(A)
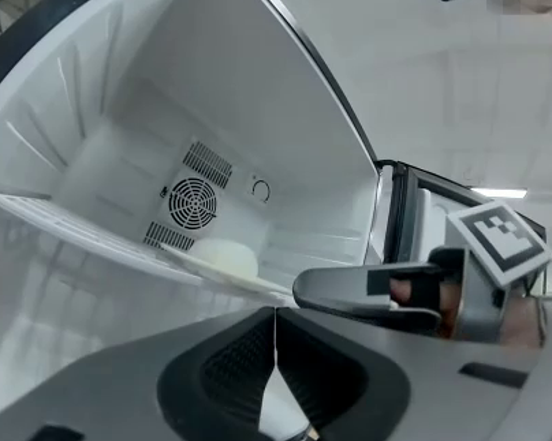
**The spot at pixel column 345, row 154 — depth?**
30.0 cm.

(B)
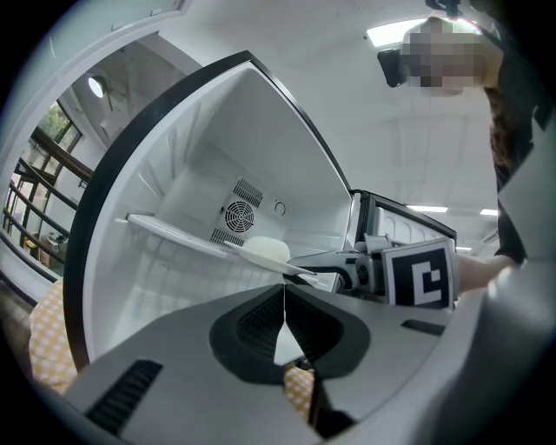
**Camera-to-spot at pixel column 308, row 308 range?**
7.6 cm from the camera.

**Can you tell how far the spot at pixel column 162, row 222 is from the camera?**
It's about 21.1 cm away.

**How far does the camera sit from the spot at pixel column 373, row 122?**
About 178.2 cm.

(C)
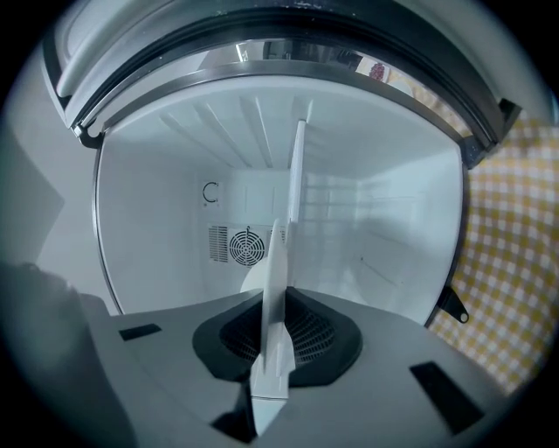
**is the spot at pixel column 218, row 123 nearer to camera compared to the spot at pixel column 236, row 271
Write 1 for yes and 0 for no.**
1

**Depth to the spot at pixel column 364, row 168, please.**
Estimated at 18.9 cm.

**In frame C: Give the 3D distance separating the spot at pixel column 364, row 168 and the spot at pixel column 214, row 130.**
Close to 22.4 cm.

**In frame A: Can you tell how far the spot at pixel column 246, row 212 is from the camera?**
Roughly 38.8 cm.

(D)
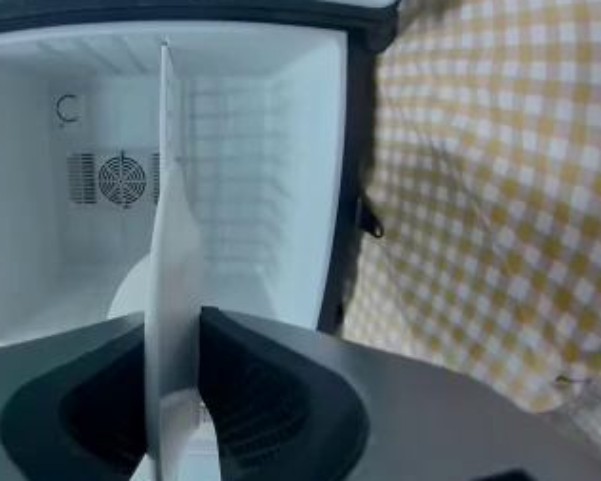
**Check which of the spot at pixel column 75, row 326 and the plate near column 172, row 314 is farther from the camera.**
The spot at pixel column 75, row 326, it's more distant.

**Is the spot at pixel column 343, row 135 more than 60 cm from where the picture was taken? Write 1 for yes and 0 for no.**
0

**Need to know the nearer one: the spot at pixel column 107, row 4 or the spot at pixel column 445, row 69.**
The closer one is the spot at pixel column 107, row 4.

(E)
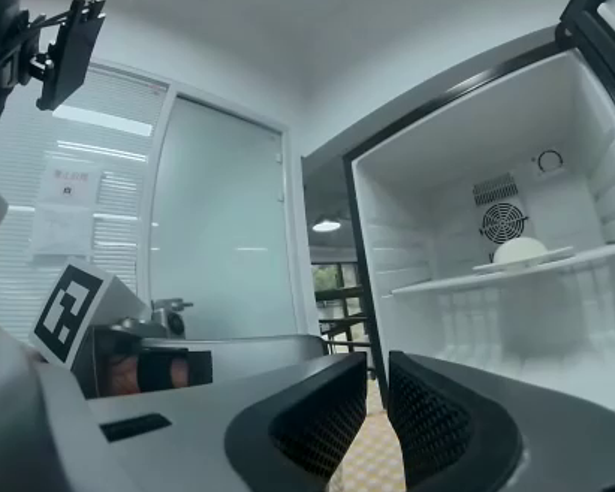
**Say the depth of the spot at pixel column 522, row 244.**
21.8 cm, roughly.

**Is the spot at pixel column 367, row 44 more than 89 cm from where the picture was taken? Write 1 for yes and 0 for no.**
1

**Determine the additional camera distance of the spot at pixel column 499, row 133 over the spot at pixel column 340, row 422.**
Close to 17.1 cm.

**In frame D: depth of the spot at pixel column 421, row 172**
It's roughly 25.6 cm from the lens.

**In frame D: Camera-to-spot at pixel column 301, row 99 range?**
Around 33.8 cm.

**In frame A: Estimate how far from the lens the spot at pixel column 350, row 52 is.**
Roughly 201.3 cm from the viewpoint.

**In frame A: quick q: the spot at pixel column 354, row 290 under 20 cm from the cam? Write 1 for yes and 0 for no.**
1

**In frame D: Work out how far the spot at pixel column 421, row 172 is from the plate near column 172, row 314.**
Looks like 23.5 cm.

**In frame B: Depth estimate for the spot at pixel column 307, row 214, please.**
Close to 41.1 cm.

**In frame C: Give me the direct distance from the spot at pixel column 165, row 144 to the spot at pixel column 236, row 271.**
Around 28.4 cm, point to point.

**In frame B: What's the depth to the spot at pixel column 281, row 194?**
About 41.5 cm.

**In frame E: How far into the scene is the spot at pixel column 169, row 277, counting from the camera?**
Approximately 120.1 cm.

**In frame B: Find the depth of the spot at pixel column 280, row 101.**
15.9 cm.

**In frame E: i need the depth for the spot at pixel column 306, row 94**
About 208.2 cm.

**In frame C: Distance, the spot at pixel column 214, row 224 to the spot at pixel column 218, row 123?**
Approximately 22.6 cm.

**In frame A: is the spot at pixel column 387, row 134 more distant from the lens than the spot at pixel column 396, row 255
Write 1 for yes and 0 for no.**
1

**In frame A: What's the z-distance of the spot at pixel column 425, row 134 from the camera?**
Approximately 268.0 cm.

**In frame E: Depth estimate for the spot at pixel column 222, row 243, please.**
The depth is 141.7 cm.

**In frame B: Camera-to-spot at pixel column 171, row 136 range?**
8.8 cm, roughly.

